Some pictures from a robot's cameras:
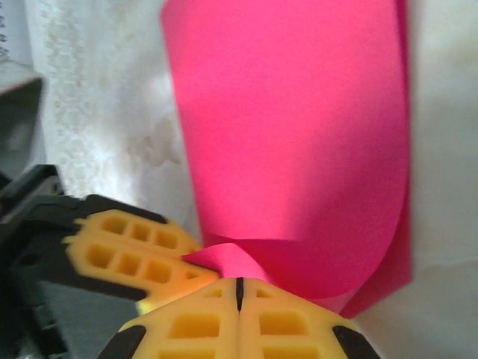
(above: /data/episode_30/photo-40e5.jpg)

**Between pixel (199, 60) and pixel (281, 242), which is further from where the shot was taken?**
Pixel (199, 60).

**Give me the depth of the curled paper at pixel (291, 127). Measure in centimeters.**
9.6 centimeters.

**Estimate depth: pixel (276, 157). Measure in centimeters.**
10.2 centimeters.

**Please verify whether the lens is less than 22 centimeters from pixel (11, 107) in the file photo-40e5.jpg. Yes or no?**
Yes.

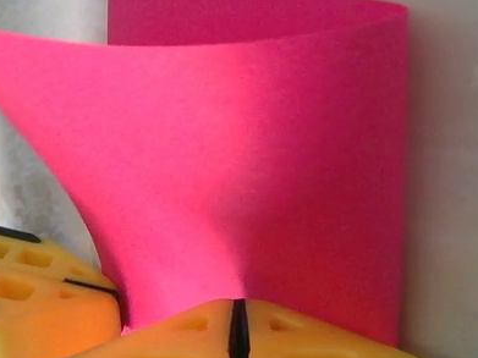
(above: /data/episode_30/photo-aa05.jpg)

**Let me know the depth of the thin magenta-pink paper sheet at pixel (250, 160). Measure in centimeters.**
8.3 centimeters.

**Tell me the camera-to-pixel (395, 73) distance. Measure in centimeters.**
6.4 centimeters.

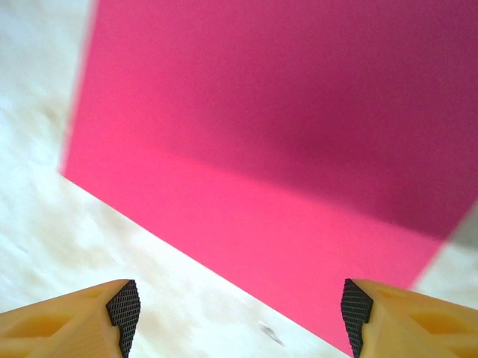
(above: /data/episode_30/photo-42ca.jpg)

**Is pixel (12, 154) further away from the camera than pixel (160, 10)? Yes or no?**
Yes.

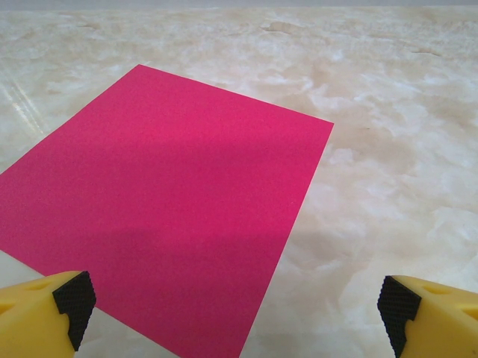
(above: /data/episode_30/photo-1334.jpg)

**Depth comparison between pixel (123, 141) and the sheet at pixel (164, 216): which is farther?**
Pixel (123, 141).

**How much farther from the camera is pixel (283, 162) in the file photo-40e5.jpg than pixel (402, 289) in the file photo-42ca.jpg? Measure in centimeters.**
2.1 centimeters.

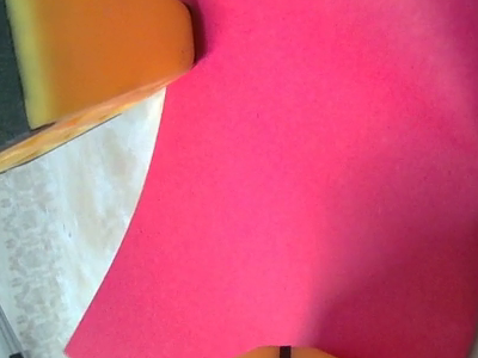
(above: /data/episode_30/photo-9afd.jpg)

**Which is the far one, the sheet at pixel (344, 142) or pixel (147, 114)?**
Pixel (147, 114).

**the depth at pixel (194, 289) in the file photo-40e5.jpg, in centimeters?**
12.0 centimeters.

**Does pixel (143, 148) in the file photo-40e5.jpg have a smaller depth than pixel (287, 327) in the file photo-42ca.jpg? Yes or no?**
No.

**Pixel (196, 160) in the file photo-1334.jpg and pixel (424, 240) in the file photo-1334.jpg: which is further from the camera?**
Pixel (196, 160) in the file photo-1334.jpg.

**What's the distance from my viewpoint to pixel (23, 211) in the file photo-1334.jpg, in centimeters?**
18.0 centimeters.

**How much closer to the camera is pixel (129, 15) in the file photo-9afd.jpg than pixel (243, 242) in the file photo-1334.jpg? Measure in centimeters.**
7.0 centimeters.

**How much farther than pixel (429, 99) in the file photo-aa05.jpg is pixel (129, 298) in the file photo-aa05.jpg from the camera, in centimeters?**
7.4 centimeters.

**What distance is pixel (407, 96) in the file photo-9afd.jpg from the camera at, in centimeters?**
6.7 centimeters.

